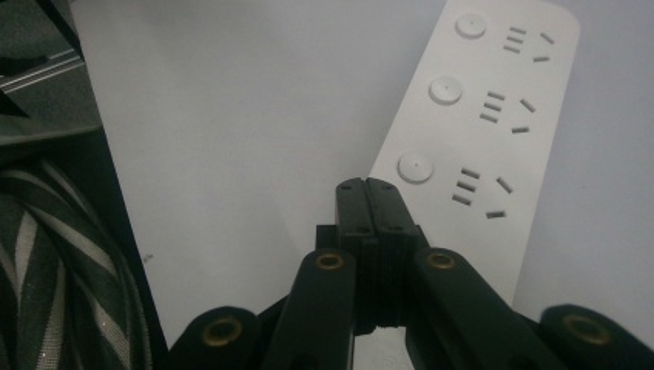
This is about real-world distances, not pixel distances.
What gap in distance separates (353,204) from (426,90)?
0.094 metres

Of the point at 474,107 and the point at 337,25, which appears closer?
the point at 474,107

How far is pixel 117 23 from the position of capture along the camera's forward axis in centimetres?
22.3

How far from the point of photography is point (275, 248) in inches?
6.53

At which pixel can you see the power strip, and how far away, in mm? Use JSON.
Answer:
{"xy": [477, 114], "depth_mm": 153}

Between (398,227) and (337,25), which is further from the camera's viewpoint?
(337,25)

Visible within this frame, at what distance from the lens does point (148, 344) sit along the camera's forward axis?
203 millimetres

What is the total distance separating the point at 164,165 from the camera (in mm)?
184

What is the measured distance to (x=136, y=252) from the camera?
0.779ft

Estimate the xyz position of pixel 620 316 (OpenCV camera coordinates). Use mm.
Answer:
(132, 59, 150)

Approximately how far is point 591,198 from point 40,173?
0.382m

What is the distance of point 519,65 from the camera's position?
0.162 meters

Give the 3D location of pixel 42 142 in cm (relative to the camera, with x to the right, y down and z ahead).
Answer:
(-23.6, -3.5, 27.6)

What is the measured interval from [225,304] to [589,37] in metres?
0.262

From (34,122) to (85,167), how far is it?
0.240 feet

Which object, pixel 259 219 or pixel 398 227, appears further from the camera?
pixel 259 219

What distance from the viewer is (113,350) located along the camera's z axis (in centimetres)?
18.8

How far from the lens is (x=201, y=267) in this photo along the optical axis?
0.163m
